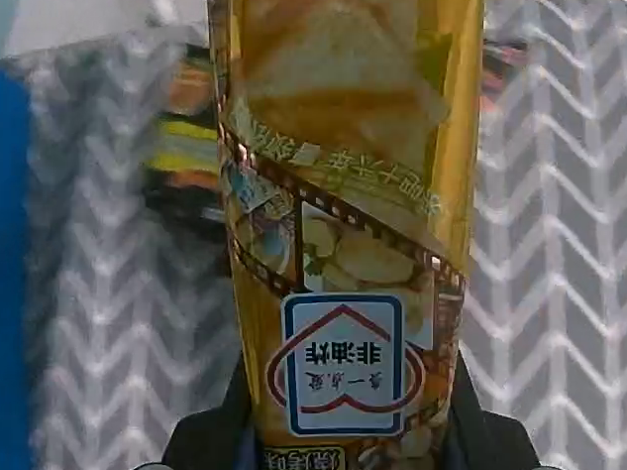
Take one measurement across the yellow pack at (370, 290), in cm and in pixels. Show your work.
Real span: about 3.3 cm
Edges: (236, 299), (464, 285)
Span in the image = sqrt((464 - 236)^2 + (299 - 285)^2) = 228 px
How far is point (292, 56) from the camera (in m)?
0.079
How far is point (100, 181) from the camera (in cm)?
34.0
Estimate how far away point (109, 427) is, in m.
0.295
